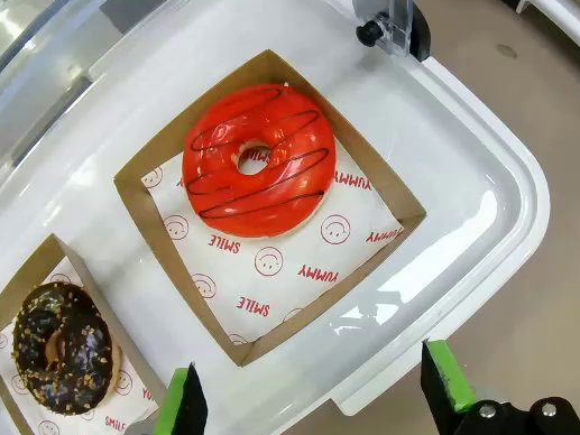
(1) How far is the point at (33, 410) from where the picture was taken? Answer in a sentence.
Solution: The distance from the camera to the point at (33, 410) comes out to 25.3 cm.
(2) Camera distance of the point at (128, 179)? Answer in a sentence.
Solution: The z-distance from the camera to the point at (128, 179) is 24.7 cm.
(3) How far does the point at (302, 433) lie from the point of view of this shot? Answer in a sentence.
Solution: The camera is separated from the point at (302, 433) by 23.1 cm.
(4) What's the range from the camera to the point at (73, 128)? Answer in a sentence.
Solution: The distance from the camera to the point at (73, 128) is 29.0 cm.
